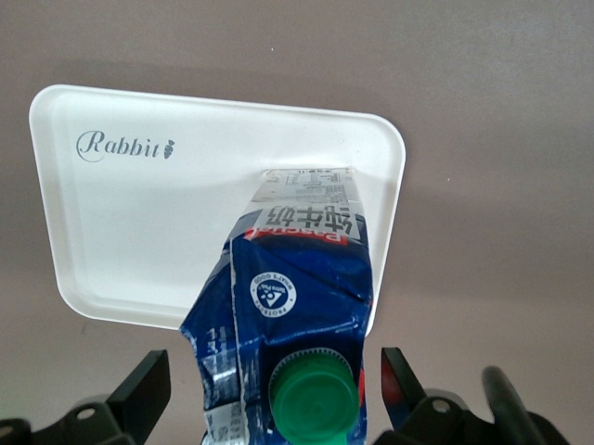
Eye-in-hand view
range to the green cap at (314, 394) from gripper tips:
5.5 cm
